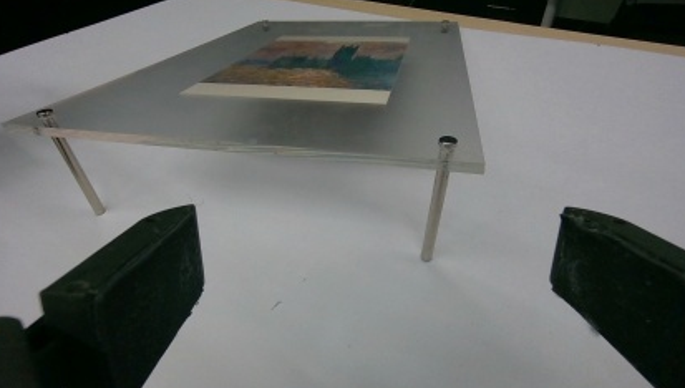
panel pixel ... (282,111)
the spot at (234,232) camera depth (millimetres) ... 217
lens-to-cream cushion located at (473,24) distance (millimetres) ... Cream cushion not found.
